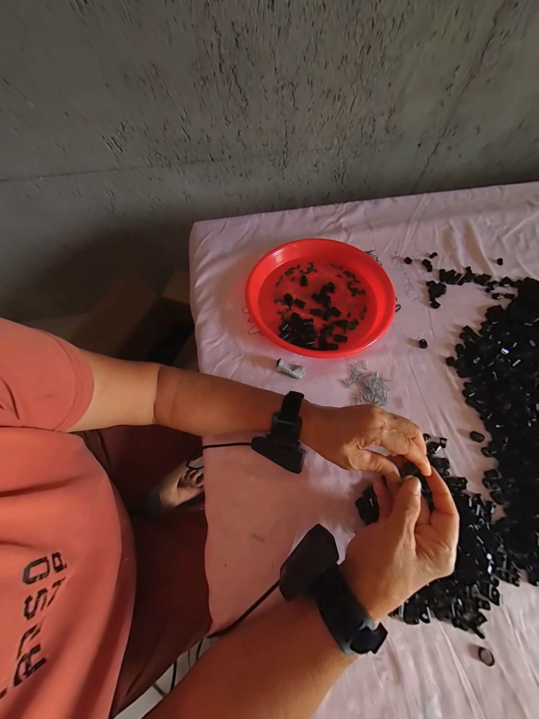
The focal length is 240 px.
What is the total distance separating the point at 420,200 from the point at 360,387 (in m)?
0.490

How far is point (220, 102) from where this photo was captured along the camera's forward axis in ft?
1.700

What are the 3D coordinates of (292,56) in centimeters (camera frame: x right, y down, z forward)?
(4.6, -59.5, 48.2)

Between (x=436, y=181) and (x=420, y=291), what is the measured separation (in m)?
0.583

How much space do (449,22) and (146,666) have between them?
1168 mm

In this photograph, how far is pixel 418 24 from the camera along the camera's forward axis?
1.562 ft

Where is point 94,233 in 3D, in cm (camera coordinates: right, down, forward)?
(-51.3, -37.0, 71.7)

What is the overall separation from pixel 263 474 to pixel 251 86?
75.2cm

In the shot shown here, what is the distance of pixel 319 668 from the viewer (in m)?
0.213

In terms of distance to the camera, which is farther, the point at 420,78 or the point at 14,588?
the point at 420,78

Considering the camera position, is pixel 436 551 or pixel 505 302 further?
pixel 505 302

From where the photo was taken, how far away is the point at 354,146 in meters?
0.648

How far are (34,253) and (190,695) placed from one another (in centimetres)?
102.4

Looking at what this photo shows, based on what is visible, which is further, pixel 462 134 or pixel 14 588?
pixel 462 134

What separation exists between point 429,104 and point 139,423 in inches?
36.99

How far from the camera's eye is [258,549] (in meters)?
0.302

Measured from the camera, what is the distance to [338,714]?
24.7 cm

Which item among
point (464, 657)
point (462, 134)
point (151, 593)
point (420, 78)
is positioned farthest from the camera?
point (462, 134)

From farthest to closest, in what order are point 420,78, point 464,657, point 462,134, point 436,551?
point 462,134 → point 420,78 → point 464,657 → point 436,551

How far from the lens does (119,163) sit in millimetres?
579

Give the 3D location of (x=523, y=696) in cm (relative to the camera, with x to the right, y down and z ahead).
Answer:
(25.5, 33.8, 24.6)

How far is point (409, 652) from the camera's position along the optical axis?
263mm

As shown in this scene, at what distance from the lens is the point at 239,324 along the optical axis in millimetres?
440
